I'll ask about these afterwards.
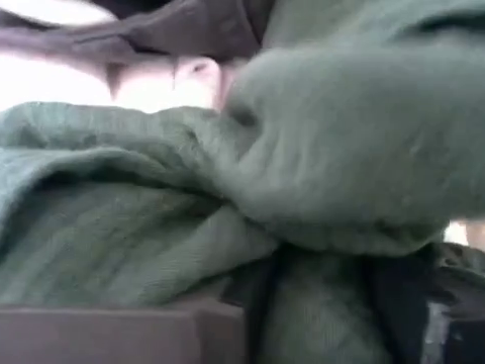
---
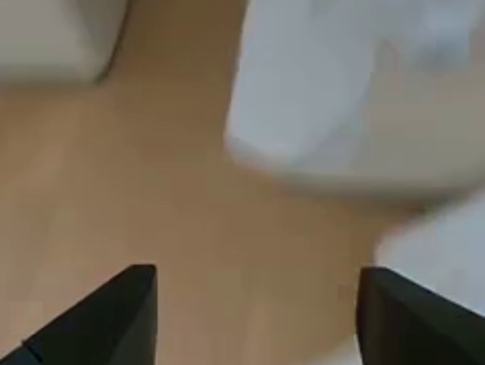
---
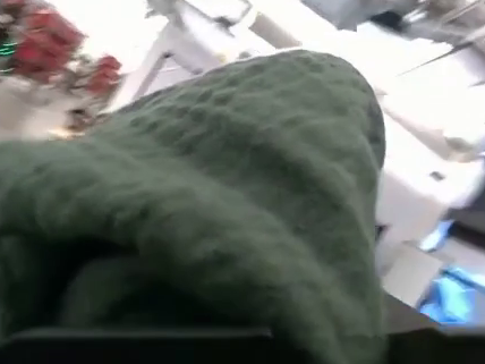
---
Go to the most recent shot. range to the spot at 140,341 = 34 millimetres
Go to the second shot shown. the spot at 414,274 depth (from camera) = 232 millimetres
